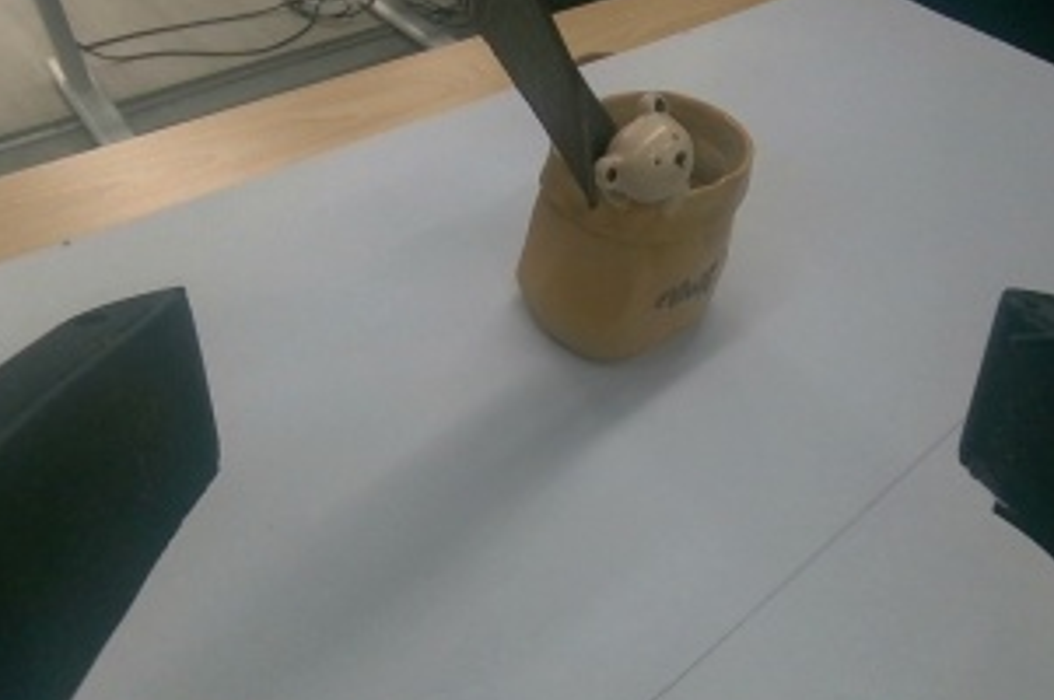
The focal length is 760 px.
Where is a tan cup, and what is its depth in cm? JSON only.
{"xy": [625, 260], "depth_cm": 26.8}
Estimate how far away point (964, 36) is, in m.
0.542
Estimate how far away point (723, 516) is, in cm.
26.4
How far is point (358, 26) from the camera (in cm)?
179.1
